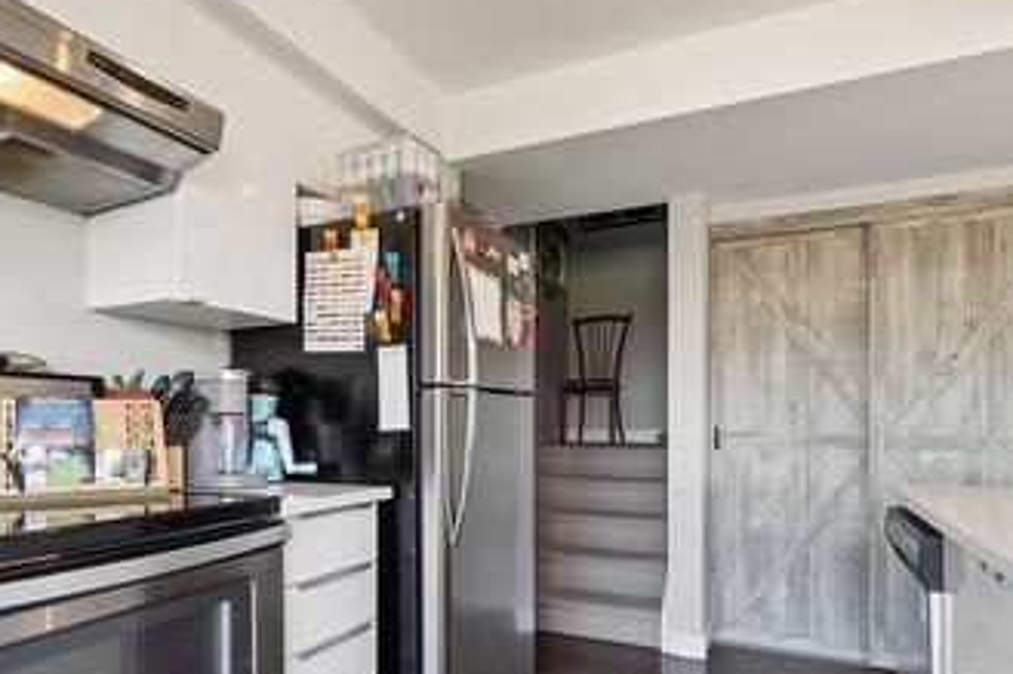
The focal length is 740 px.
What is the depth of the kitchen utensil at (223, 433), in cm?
193.1
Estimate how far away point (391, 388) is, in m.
2.030
